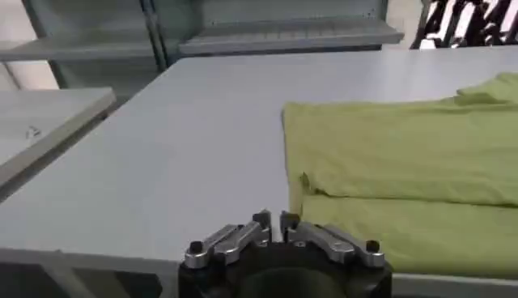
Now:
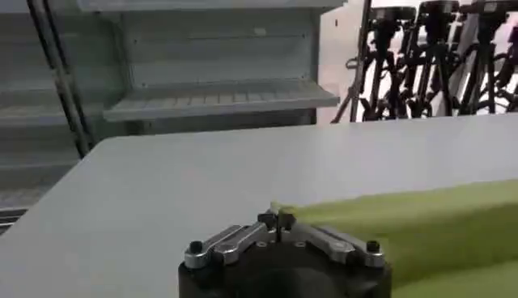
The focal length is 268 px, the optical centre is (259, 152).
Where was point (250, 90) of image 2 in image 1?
[311, 27]
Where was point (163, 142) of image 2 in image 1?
[225, 62]
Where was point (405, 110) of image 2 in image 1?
hidden
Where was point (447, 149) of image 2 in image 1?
[493, 70]
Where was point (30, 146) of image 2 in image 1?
[125, 79]
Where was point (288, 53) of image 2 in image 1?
out of view
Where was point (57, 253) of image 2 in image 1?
[154, 118]
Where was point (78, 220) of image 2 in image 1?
[165, 104]
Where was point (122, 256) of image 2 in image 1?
[193, 121]
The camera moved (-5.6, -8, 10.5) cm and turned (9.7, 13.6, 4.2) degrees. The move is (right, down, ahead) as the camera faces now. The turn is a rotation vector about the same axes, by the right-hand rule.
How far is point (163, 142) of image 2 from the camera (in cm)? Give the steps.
Same point in image 1: (225, 62)
Lens distortion: small
With the camera's turn undone = (225, 62) rotated by (-9.7, -13.6, -4.2) degrees = (155, 112)
Parallax in y = 112 - 142 = -30 px
Pixels from centre = 112 - 152 = -40 px
Depth = (focal length * move down - pixels from centre * move ahead) / parallax = (268 * (-8) - (-40) * 10.5) / (-30) = (-2144 - (-420)) / (-30) = -1724 / (-30) = 57.5 cm
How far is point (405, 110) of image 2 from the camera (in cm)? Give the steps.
Same point in image 1: hidden, so can't triangulate
Depth ~ 128.2 cm
